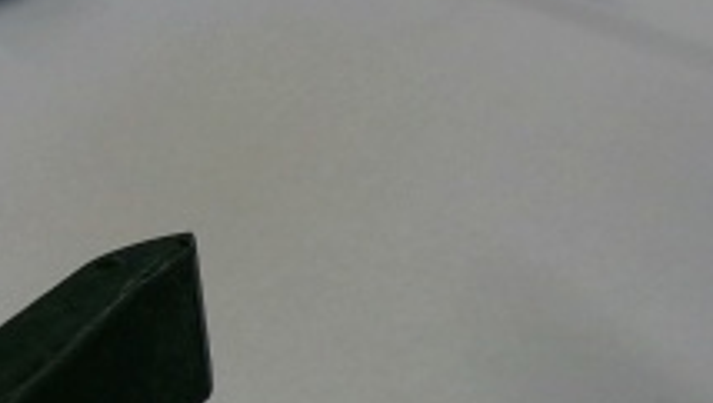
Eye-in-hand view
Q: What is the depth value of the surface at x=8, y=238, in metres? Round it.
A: 0.27m.
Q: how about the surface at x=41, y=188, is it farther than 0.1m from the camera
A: Yes.
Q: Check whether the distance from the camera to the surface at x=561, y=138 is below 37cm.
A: Yes.
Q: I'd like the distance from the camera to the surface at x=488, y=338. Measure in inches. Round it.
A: 7in.
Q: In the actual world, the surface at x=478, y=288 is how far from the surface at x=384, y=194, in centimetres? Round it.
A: 5cm.
